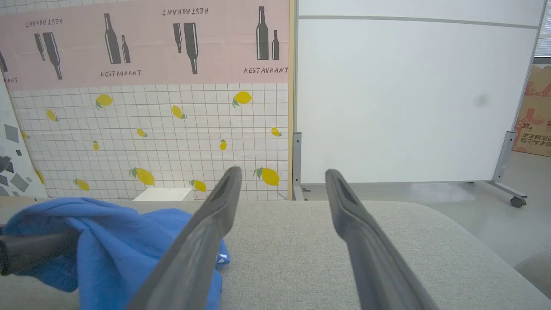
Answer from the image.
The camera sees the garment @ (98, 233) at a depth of 16.9 cm.
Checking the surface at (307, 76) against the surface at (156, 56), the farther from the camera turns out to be the surface at (307, 76).
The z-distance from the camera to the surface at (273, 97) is 86.7 cm.
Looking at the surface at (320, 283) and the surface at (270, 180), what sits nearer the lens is the surface at (320, 283).
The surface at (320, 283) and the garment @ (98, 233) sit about 24.8 cm from each other.
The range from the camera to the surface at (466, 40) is 91.6 cm.
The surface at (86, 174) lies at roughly 100.3 cm from the camera.
